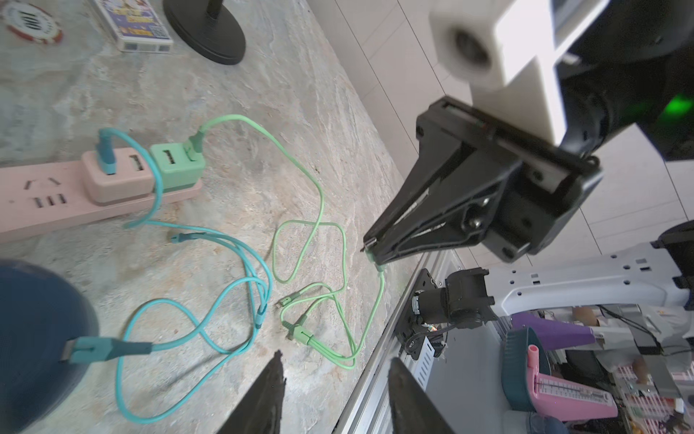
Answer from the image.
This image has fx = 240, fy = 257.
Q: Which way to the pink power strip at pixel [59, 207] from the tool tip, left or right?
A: left
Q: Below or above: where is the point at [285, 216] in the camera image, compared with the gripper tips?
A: above
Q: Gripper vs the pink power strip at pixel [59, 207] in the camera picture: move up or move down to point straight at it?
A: up
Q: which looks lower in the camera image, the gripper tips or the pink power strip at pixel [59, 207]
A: the gripper tips
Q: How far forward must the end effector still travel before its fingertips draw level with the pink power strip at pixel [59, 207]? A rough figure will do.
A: 11 cm
